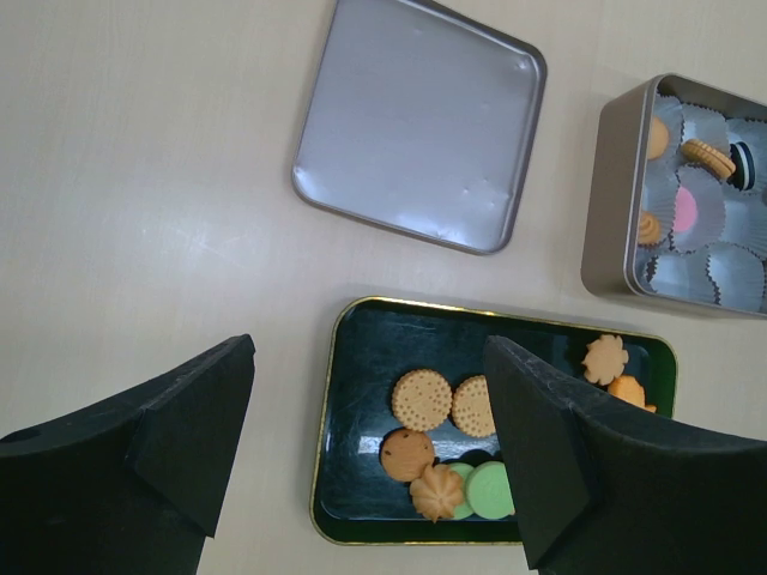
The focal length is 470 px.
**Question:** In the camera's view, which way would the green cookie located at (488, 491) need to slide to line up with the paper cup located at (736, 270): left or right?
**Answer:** right

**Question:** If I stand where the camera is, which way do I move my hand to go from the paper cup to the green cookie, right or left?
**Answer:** left

